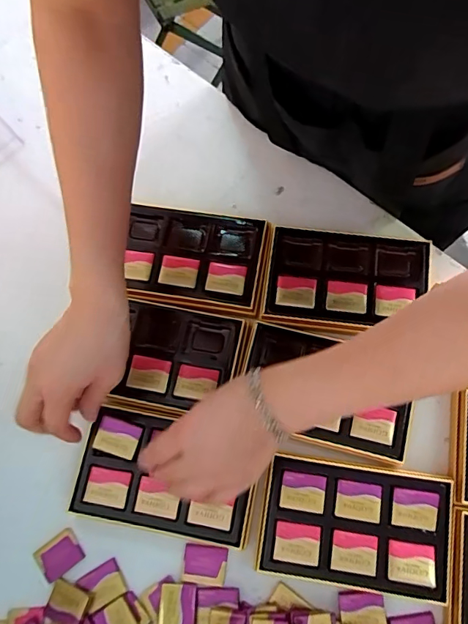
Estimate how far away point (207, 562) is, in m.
0.42
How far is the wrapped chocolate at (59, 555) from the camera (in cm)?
43.1
